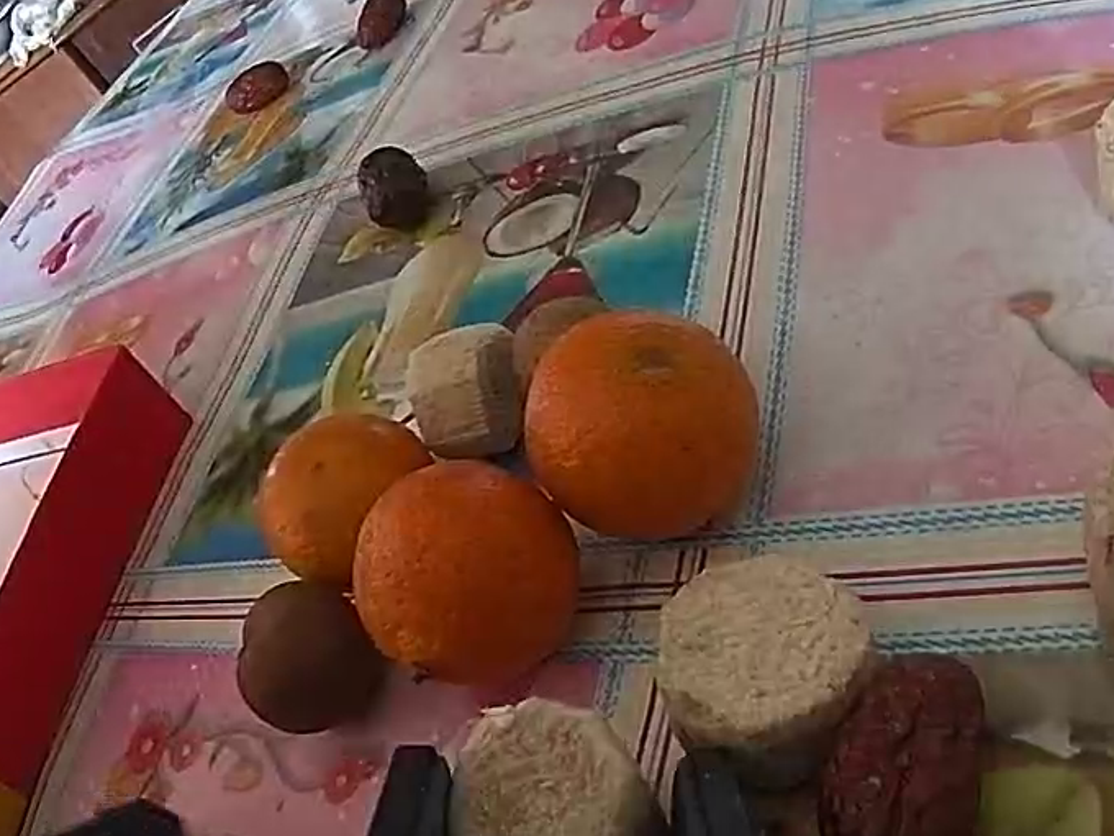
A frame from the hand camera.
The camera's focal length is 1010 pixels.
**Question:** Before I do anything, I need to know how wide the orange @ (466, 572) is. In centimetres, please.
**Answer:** Approximately 3 centimetres

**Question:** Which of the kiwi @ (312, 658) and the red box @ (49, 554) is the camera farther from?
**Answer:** The red box

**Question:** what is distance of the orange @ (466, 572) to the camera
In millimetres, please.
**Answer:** Approximately 139 millimetres

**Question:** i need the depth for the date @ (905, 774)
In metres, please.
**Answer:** Approximately 0.11 metres

